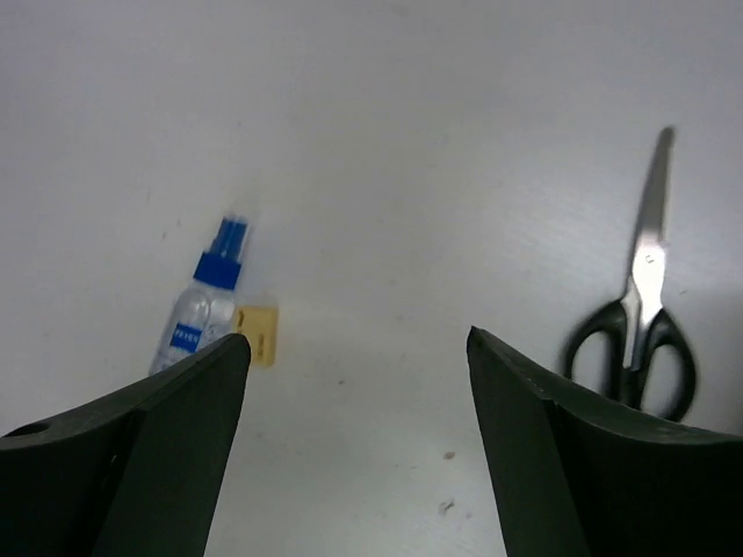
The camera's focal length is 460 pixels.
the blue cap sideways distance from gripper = left 78mm
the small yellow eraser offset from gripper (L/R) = left 59mm
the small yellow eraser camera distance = 253mm
